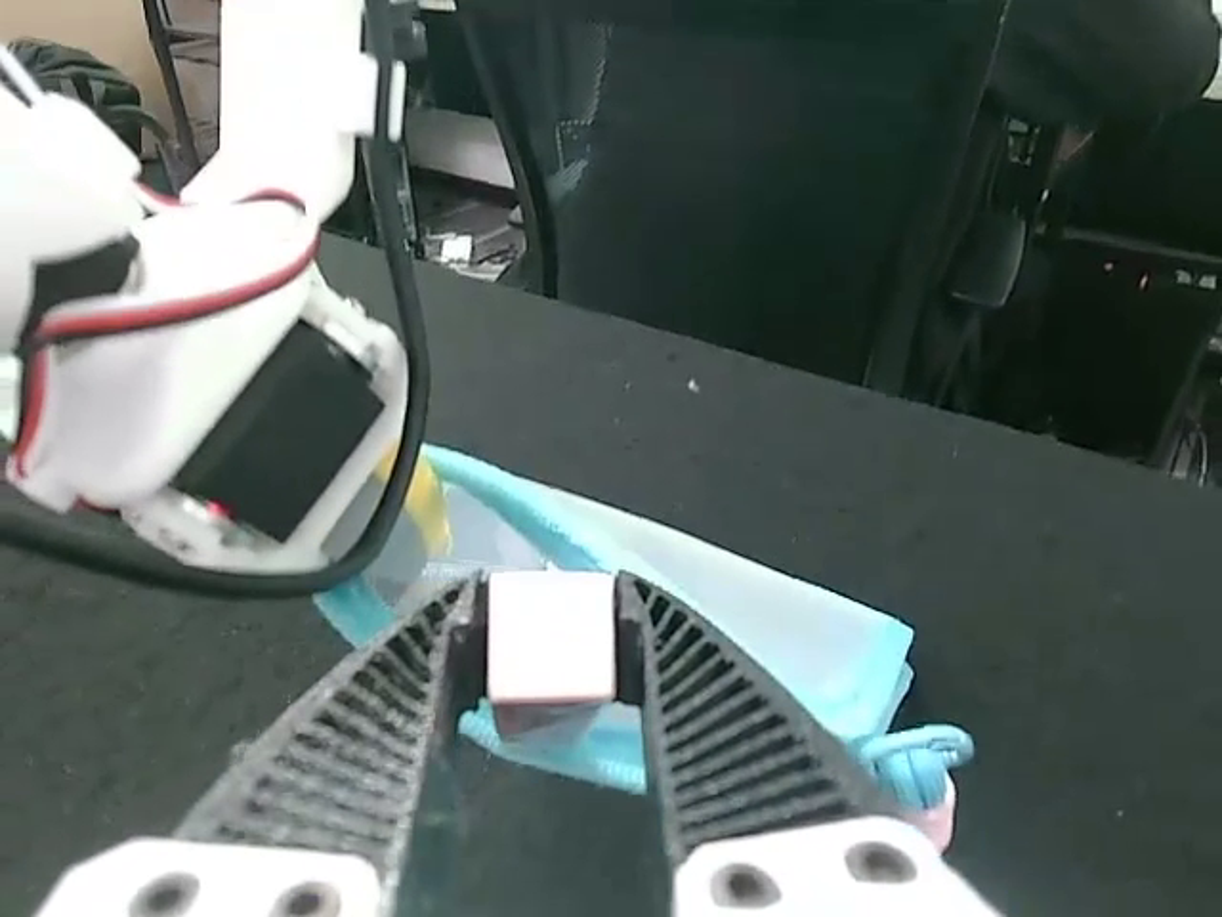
Operator: Estimate the eraser's real width, not how big it looks in the image.
Robot: 0.7 inches
